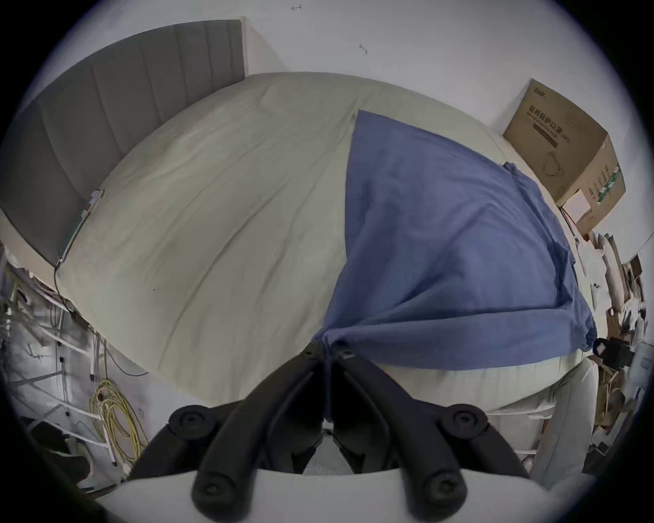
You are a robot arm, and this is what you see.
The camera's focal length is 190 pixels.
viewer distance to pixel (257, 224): 17.7 centimetres
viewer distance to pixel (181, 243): 16.1 centimetres
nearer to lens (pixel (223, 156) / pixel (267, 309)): pixel (267, 309)
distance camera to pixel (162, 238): 16.2 centimetres
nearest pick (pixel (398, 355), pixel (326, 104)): pixel (398, 355)
